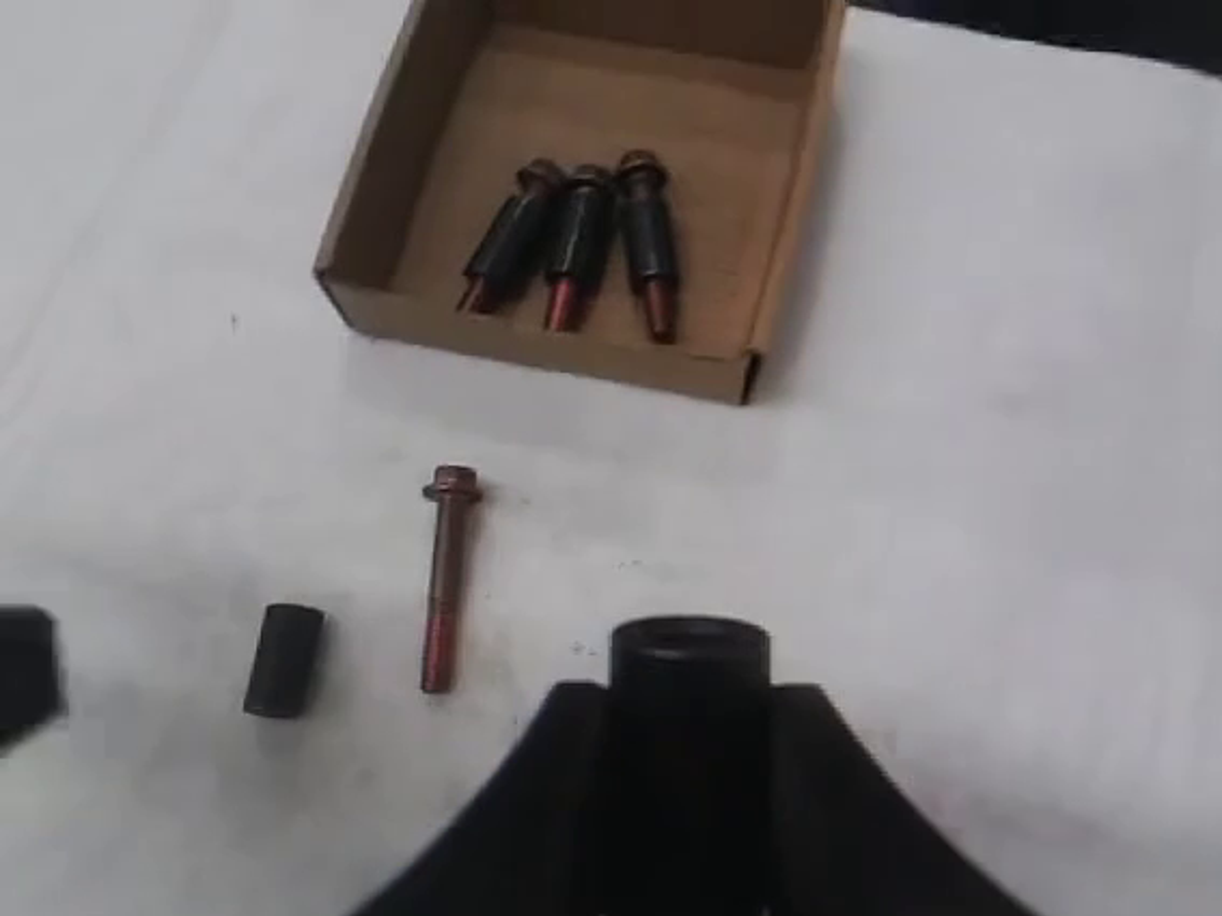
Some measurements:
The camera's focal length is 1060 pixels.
Operator: What's the range from the camera to the held sleeve seen at (686,787)?
Options: 4.2 inches | 2.7 inches
Robot: 4.2 inches
Operator: depth from camera for the loose bolt seen at (442,585)
Options: 7.4 inches | 25.5 inches | 13.7 inches
Robot: 13.7 inches
Operator: What distance separates the box seen at (787,216) from the camera?
Options: 30.1 inches | 14.2 inches
Robot: 14.2 inches
Operator: Find the depth of the loose sleeve seen at (283,662).
Options: 13.1 inches | 7.1 inches | 3.9 inches | 2.1 inches
Robot: 13.1 inches
Operator: I'm curious how wide the loose sleeve seen at (283,662) is.
Robot: 0.7 inches
